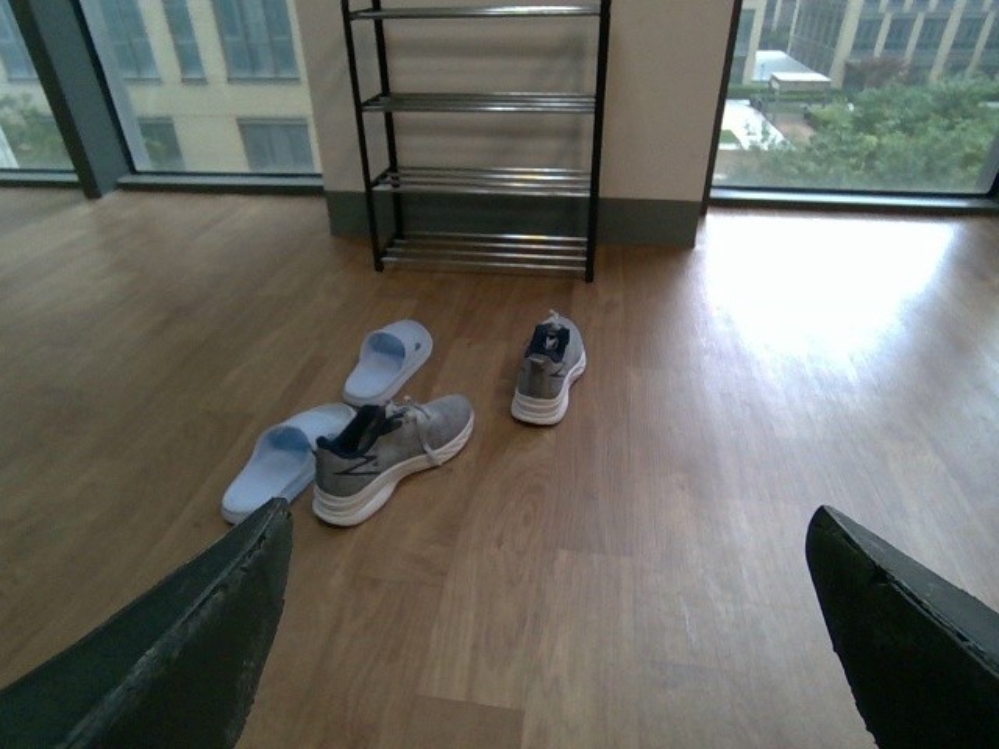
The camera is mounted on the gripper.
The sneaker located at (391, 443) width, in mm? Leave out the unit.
111

